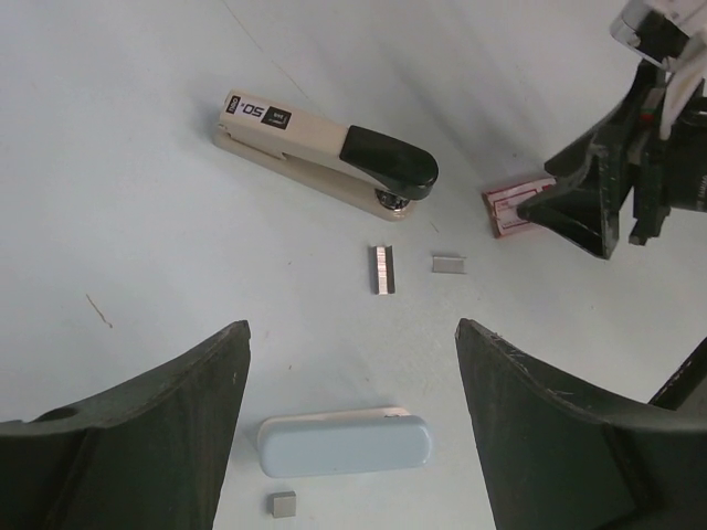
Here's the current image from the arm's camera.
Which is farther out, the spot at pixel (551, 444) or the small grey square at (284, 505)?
small grey square at (284, 505)
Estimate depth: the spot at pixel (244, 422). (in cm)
28.2
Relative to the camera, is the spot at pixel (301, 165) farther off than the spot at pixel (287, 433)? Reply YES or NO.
YES
